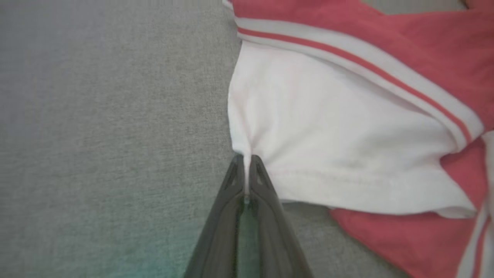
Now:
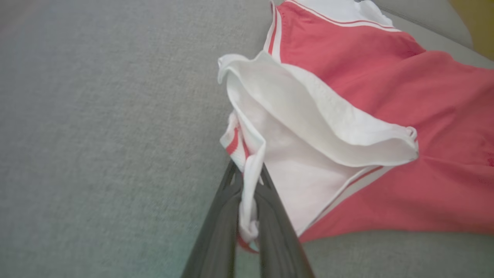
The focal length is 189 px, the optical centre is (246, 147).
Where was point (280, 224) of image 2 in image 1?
on the gripper
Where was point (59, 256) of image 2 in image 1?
out of view
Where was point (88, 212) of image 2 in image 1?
out of view
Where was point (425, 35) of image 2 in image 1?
out of view
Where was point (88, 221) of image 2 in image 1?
out of view
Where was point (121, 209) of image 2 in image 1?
out of view
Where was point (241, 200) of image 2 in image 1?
moved
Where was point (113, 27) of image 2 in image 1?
out of view
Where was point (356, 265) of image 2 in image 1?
out of view
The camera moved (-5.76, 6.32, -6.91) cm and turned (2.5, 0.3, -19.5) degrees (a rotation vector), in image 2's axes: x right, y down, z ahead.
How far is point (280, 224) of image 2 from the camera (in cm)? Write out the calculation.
Same point in image 1: it moves with the camera, so can't triangulate
Depth by eye ≈ 6.5 cm
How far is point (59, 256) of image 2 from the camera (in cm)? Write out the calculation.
Same point in image 1: out of view, so can't triangulate
Depth by eye ≈ 9.6 cm
